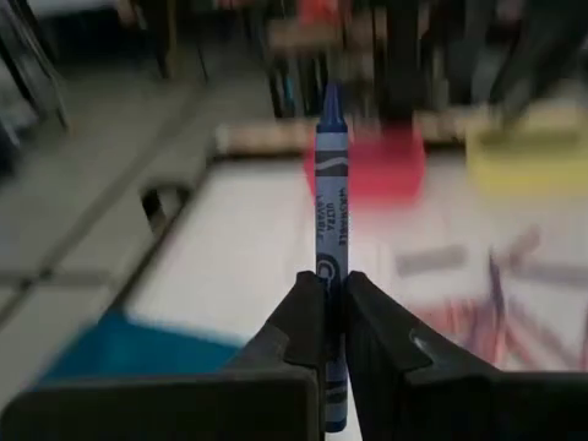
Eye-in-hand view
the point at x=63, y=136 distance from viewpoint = 373.8 cm.
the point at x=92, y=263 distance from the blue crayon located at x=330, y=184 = 215.4 cm.
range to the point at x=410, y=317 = 7.8 cm.
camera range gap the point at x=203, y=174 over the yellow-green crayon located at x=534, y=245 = No yellow-green crayon in this image.
